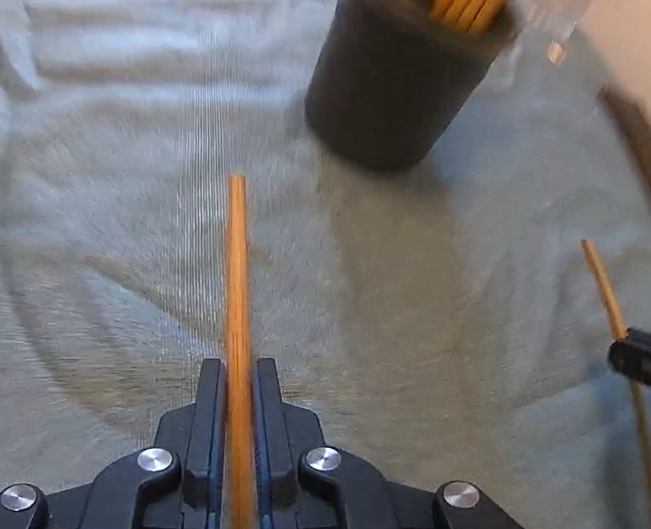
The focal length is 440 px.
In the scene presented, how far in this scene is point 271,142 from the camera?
8.47 inches

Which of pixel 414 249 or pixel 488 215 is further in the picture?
pixel 488 215

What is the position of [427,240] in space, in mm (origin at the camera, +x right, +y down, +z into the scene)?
(51, -12, 216)

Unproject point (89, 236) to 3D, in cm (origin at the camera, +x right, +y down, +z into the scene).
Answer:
(-9.9, -1.2, 16.8)

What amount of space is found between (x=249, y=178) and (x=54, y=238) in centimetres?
9.3

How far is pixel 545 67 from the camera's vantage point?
34.3 centimetres

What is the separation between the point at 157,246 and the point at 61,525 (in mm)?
133

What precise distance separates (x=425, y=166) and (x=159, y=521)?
217mm

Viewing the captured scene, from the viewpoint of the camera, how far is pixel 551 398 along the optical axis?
19.9 centimetres

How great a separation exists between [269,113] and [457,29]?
0.373ft

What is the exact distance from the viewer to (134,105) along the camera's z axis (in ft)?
0.665

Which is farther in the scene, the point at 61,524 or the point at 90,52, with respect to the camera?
the point at 90,52

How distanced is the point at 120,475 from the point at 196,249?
122 millimetres

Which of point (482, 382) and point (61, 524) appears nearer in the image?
point (61, 524)

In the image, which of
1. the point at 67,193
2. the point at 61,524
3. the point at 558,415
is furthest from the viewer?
the point at 558,415

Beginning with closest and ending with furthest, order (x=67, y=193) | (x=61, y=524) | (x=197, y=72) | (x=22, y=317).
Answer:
(x=61, y=524) < (x=22, y=317) < (x=67, y=193) < (x=197, y=72)

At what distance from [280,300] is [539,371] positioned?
138 mm

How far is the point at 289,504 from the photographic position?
7.2 centimetres

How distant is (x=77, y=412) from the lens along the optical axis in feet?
0.452

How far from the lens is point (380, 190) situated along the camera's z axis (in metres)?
0.221

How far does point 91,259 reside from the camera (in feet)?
0.538

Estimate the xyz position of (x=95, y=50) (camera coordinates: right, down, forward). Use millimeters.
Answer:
(-131, -128, 213)

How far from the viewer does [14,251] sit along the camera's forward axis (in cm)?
15.4
